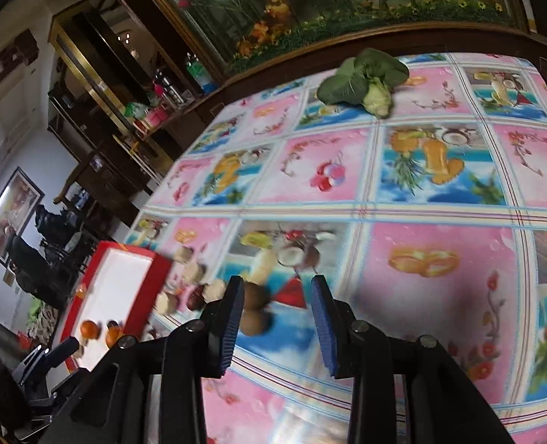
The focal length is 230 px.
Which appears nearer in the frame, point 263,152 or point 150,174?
point 263,152

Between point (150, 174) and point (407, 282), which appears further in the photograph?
point (150, 174)

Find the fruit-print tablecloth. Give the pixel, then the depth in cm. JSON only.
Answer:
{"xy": [411, 296], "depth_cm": 12.9}

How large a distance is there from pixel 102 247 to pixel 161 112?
5.205ft

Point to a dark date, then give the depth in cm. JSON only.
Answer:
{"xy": [195, 300], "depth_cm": 20.8}

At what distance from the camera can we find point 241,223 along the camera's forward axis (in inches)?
10.35

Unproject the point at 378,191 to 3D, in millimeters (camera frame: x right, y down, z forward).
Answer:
(95, -28, 194)

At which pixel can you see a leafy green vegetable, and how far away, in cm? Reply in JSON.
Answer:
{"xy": [365, 77], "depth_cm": 24.0}

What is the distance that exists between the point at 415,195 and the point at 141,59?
2484 millimetres

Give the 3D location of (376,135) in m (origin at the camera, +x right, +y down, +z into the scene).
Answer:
(0.121, -0.103, 0.243)

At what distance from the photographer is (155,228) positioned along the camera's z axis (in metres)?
0.378

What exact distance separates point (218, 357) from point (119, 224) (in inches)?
150.59

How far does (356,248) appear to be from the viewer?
173 mm

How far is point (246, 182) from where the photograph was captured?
31.3cm

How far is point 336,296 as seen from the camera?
0.519 ft

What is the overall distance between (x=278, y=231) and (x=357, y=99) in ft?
0.677

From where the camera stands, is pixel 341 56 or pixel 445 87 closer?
pixel 445 87

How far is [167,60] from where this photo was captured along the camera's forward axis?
1.168 m

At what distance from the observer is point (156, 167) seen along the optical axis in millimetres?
2046

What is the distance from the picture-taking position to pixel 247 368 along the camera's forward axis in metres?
0.153
